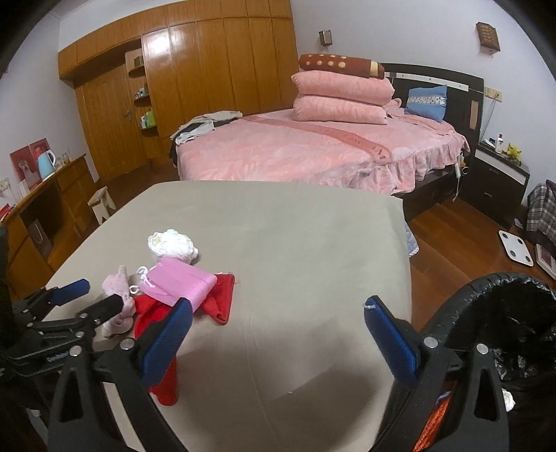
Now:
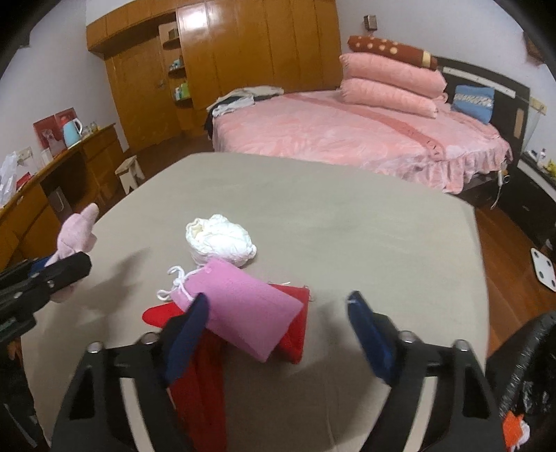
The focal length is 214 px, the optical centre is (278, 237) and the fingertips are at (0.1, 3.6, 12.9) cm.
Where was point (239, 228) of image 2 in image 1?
[184, 237]
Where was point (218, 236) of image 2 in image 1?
[169, 242]
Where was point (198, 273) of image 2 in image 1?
[155, 268]
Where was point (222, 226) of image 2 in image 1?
[172, 236]
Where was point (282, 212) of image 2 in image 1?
[222, 224]
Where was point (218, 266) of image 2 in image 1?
[167, 261]
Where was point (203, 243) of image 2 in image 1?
[159, 248]
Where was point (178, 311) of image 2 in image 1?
[144, 297]
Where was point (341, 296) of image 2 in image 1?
[263, 279]
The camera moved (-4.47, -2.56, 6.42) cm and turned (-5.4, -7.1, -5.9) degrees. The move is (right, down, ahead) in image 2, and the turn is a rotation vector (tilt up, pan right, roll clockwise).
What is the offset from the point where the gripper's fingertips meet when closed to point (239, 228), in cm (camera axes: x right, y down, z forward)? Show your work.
Match in image 1: (184, 237)
Lens distortion: too large to triangulate
Estimated depth ~ 17.2 cm
Right of the camera = (x - centre x) * depth / focal length = (239 - 278) * 17.2 / 214 = -3.1 cm
Down from the camera = (y - centre y) * depth / focal length = (228 - 237) * 17.2 / 214 = -0.7 cm
From the fingertips = (right, down, depth) - fingertips = (-3.1, -0.7, 17.2) - (0.1, 3.6, 12.9) = (-3.2, -4.3, 4.3) cm
Would the fingertips close on that exact spot? no
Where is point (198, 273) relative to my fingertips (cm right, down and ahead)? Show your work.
Match in image 1: (155, 268)
Lens distortion: large, but it mostly cancels out here
Corrected for the turn = (155, 268) rotated by (5.4, 7.1, 5.9) degrees = (187, 236)
Shift in y = 236 - 273 = -37 px
Pixels from centre = 236 - 237 = -1 px
Depth = (focal length * move down - pixels from centre * move ahead) / shift = (214 * (-2.56) - (-1) * 6.42) / (-37) = (-547.84 - (-6.42)) / (-37) = -541.42 / (-37) = 14.6 cm
Right of the camera ~ -5.8 cm
Down from the camera ~ 2.6 cm
From the fingertips = (right, down, depth) - fingertips = (-5.8, 2.6, 14.6) - (0.1, 3.6, 12.9) = (-5.9, -1.0, 1.7) cm
Would the fingertips close on that exact spot? no
